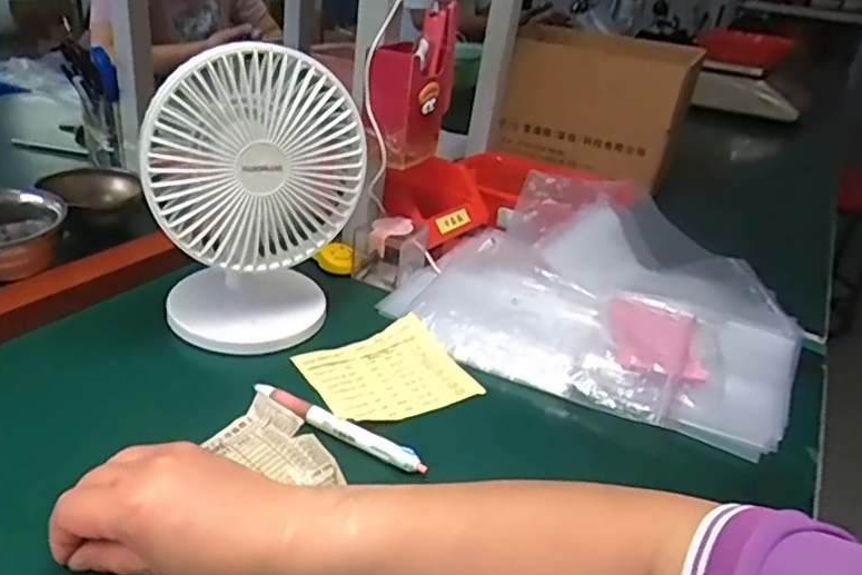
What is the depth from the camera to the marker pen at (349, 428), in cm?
47.3
